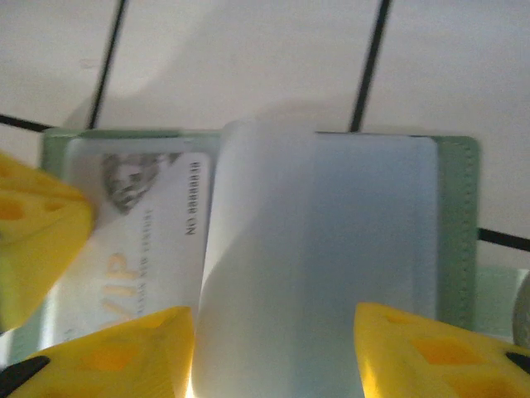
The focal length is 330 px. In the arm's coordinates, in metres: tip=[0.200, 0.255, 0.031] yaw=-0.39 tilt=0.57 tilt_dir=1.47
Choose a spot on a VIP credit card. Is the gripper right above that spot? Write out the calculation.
VIP credit card: pixel (137, 269)
Where the gripper would land: (277, 314)
Error right in the picture ≈ -0.049 m
Error up in the picture ≈ 0.013 m
Picture right, in the arm's axes = (cos(yaw), sin(yaw)) = (cos(-0.39), sin(-0.39)) = (0.925, -0.380)
Picture up, in the arm's axes = (-sin(yaw), cos(yaw)) = (0.380, 0.925)
Move = error right * picture right + error up * picture up = -0.049 * (0.925, -0.380) + 0.013 * (0.380, 0.925) = (-0.040, 0.031) m
New position = tip + move = (0.200, 0.255) + (-0.040, 0.031) = (0.160, 0.286) m
Length of the move = sqrt((-0.040)^2 + 0.031^2) = 0.051 m
Lined up (within 0.02 m)? 0.051 >= 0.02, so no
